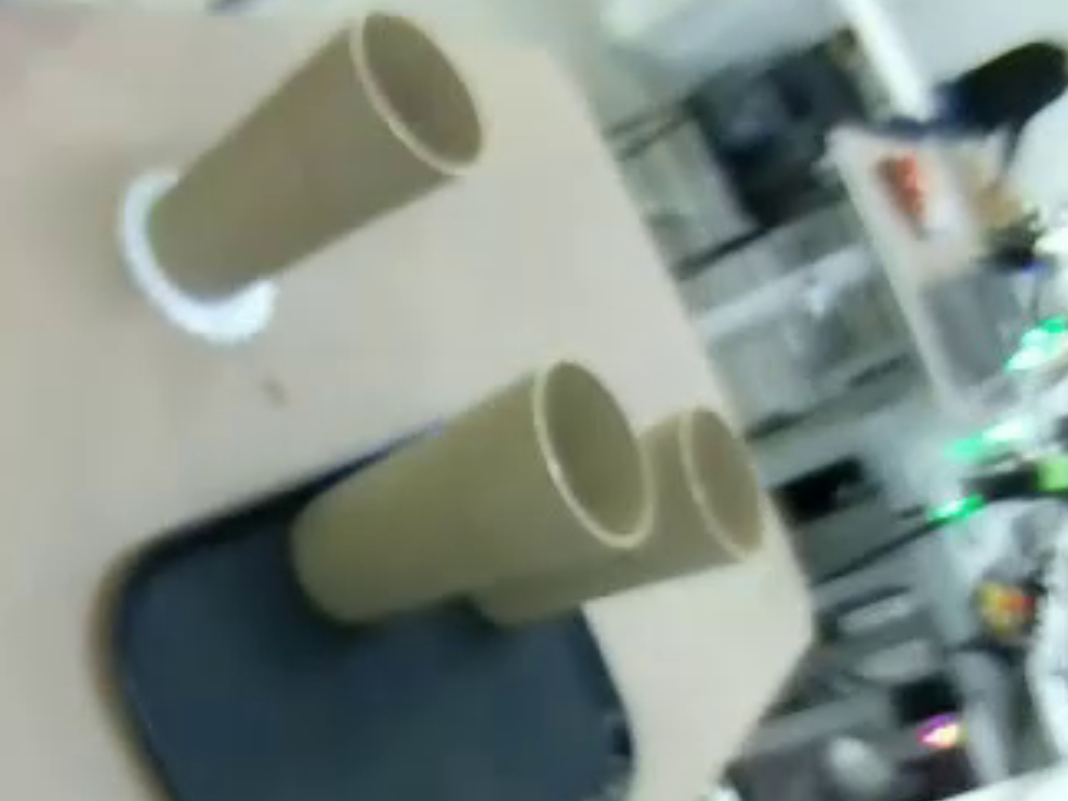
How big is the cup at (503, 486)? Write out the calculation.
True size: about 16.9 cm
Edge pixels: (295, 556), (636, 442)
Apparent size = sqrt((636 - 295)^2 + (556 - 442)^2) = 360 px
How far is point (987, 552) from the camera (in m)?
2.19
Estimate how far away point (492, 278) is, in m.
0.82
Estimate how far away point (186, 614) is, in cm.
51.9
